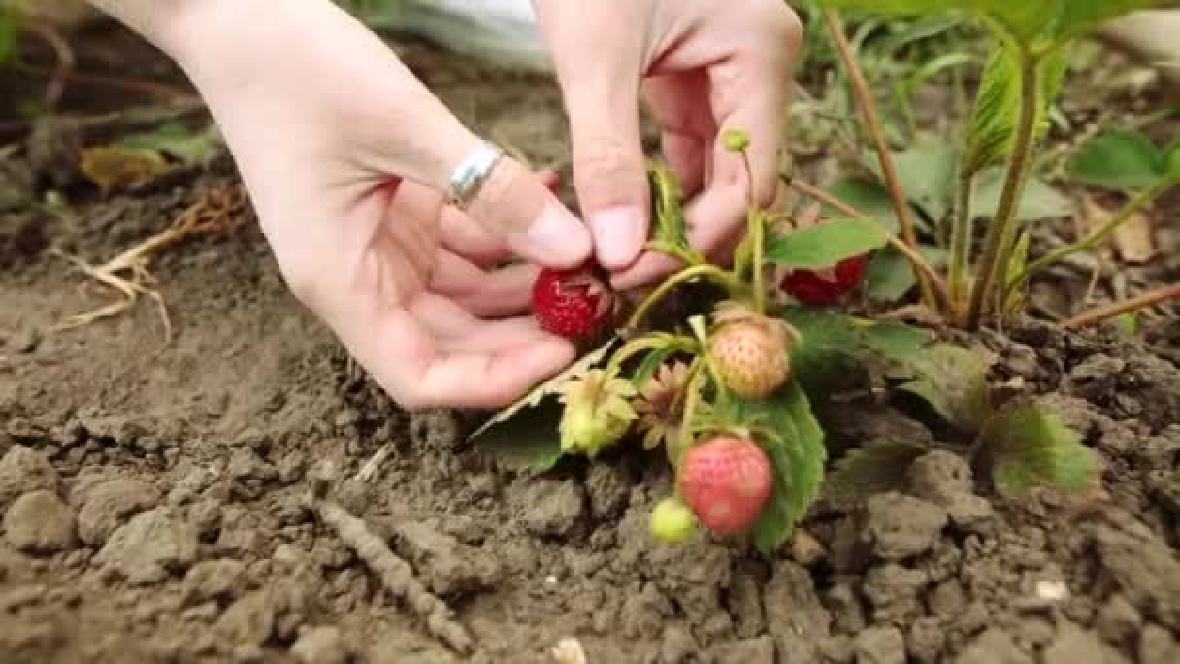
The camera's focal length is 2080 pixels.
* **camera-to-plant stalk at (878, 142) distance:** 0.67 m
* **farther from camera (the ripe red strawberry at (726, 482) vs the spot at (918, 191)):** the spot at (918, 191)
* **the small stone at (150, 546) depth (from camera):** 0.56 m
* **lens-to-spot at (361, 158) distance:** 0.58 m
